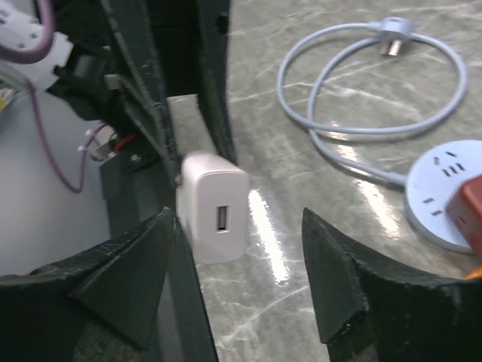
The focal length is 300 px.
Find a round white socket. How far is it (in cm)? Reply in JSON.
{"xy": [437, 175], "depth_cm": 27.2}
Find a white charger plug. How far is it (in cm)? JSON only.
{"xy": [213, 191], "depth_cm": 13.2}
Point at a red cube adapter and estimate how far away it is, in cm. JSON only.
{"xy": [464, 207], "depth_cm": 21.6}
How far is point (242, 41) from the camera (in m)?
0.473
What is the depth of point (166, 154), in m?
0.157
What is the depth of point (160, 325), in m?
0.355
